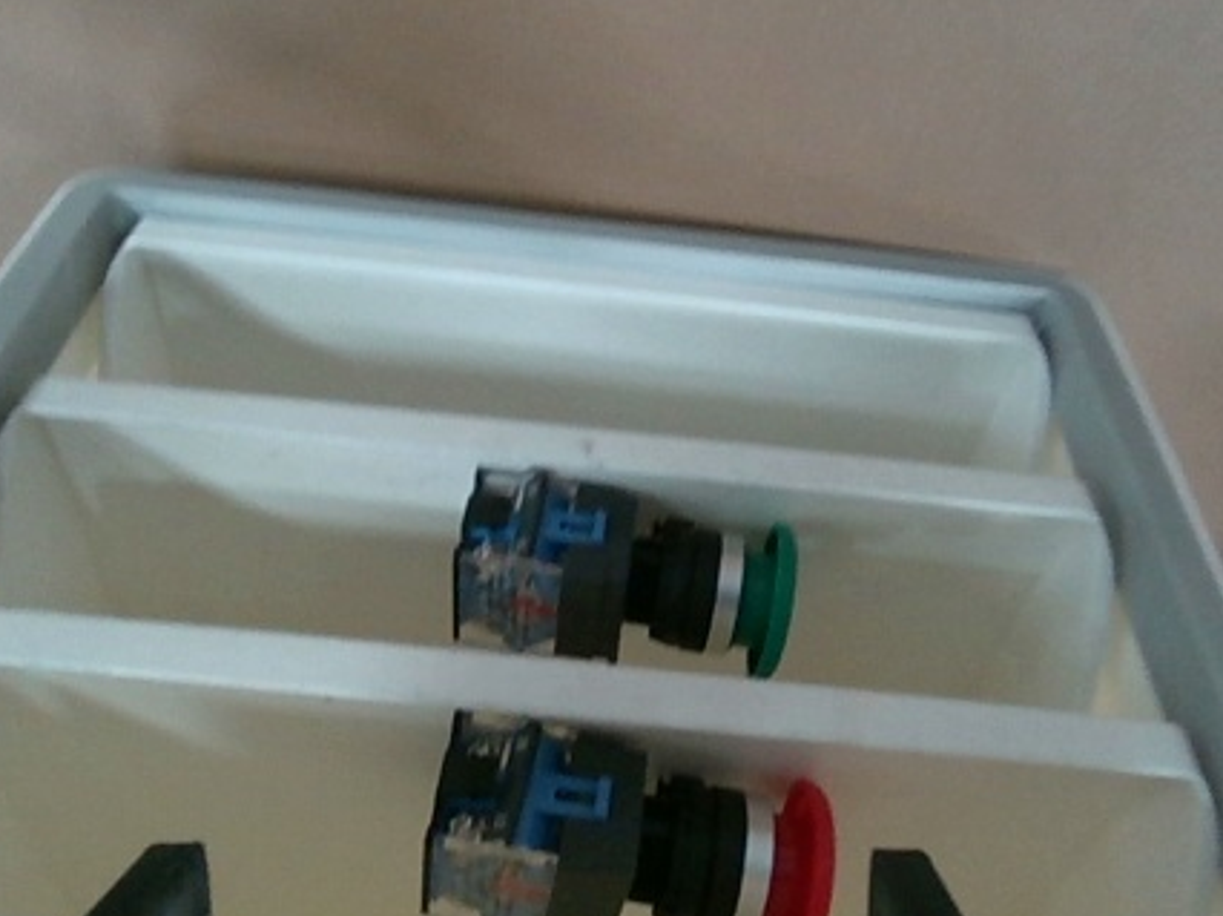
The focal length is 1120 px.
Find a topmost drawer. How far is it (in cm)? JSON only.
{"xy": [509, 331], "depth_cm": 31.5}
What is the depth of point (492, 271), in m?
0.304
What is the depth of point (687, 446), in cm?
26.2
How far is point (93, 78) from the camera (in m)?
0.298
